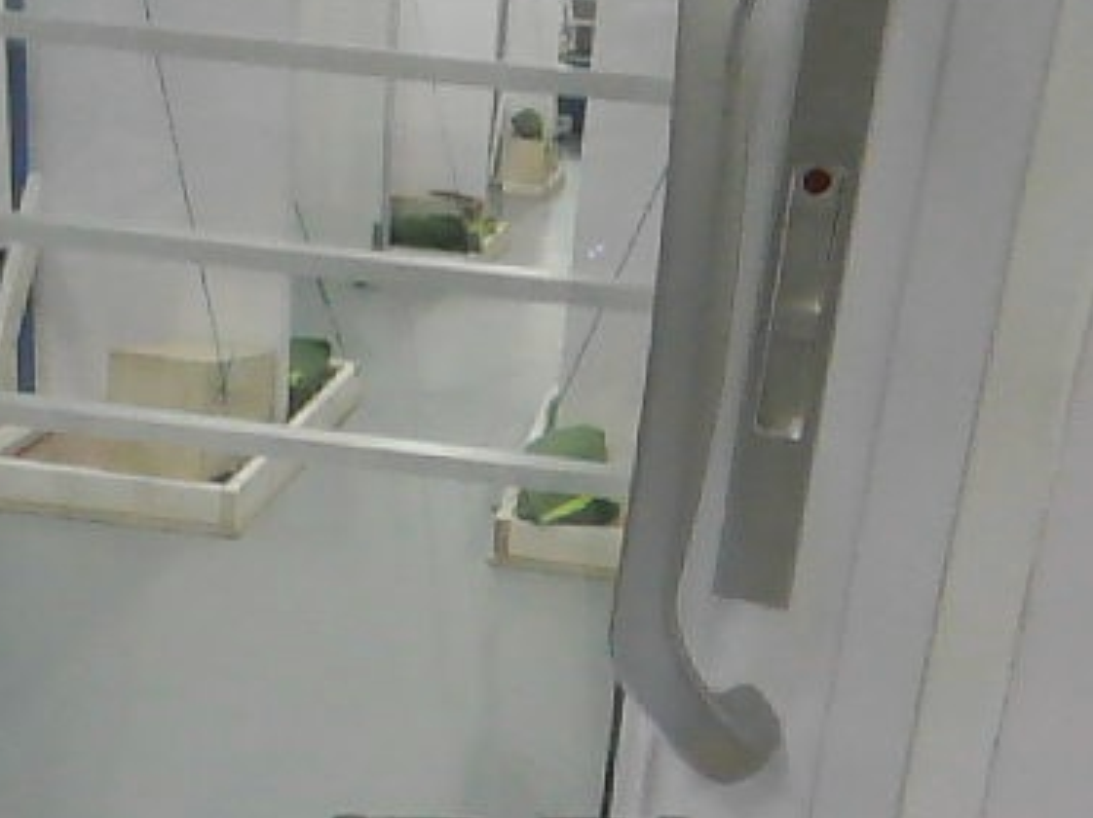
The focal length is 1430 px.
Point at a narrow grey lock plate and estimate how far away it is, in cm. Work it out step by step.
Position in the image: (834, 106)
Endpoints: (766, 270), (841, 282)
Apparent size = √((841 − 766)² + (282 − 270)²) = 76 px
Actual size ≈ 2.6 cm
Distance = focal length × actual size / apparent size = 1430 × 2.6 / 76 = 48.9 cm
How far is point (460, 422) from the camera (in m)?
0.53
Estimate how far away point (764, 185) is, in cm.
47.3
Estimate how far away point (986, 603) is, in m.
0.53
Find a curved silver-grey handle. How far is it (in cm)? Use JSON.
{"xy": [723, 731], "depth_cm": 50.5}
